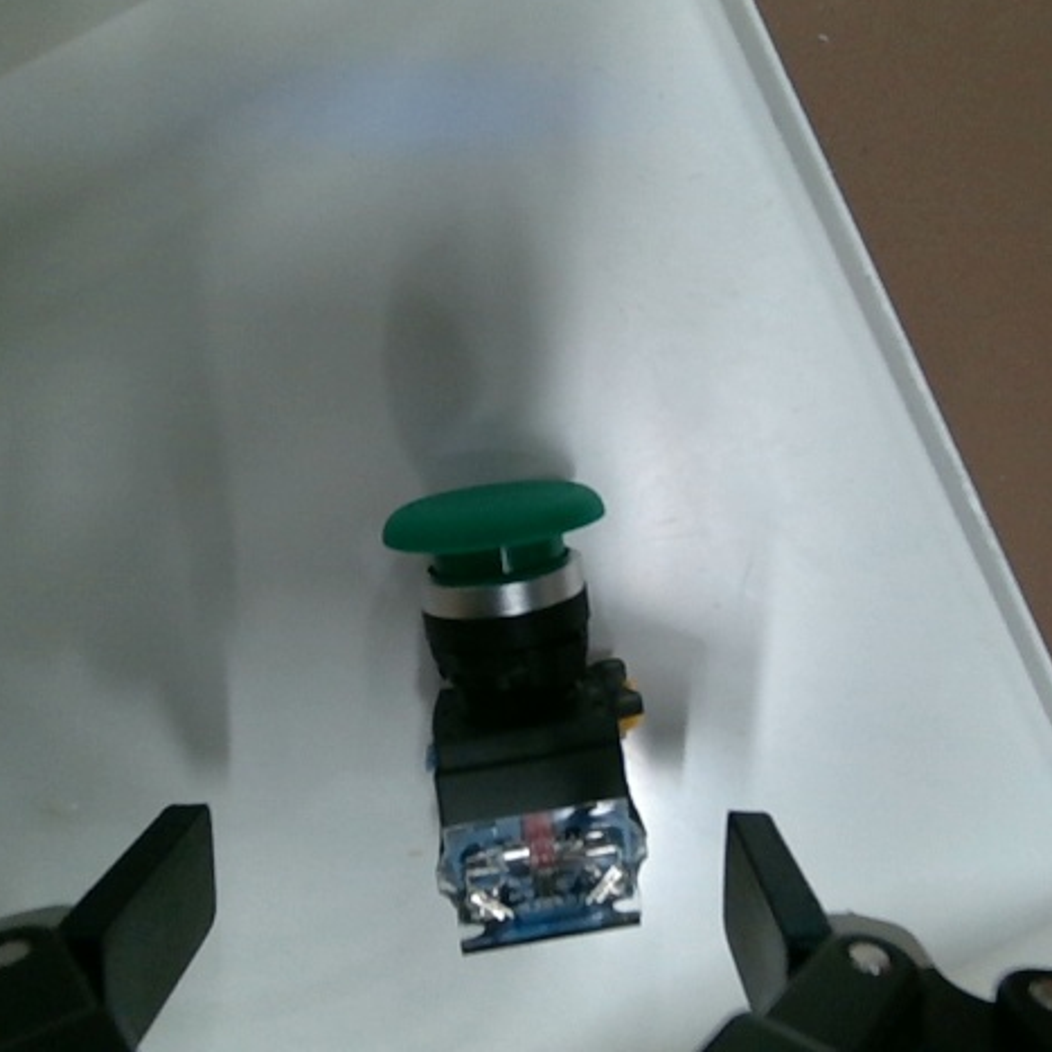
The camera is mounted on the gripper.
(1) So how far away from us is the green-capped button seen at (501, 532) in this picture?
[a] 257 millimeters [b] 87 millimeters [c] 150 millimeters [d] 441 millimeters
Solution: c
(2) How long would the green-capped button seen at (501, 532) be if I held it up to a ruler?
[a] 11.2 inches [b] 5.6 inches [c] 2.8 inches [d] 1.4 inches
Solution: d
